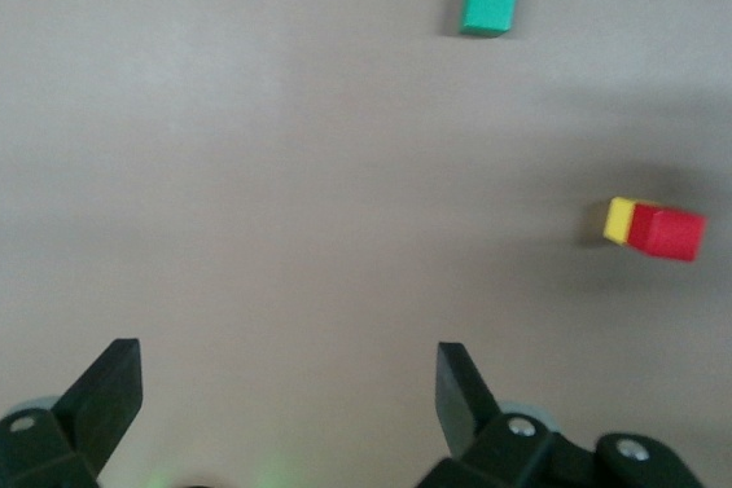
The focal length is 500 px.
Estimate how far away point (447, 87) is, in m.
0.613
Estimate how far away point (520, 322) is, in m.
0.648
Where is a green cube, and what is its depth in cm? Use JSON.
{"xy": [489, 8], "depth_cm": 54.9}
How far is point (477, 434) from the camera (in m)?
0.113
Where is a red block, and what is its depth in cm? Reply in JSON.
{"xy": [663, 232], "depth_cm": 52.2}
